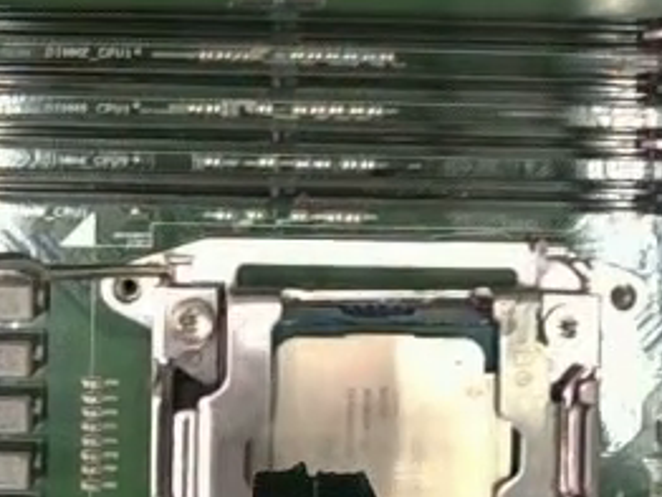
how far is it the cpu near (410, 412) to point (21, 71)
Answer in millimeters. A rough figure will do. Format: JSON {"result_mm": 97}
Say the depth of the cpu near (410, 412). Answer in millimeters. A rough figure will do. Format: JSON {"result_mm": 191}
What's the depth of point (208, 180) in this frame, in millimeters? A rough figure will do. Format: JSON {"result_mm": 191}
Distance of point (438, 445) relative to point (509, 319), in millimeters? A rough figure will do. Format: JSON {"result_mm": 27}
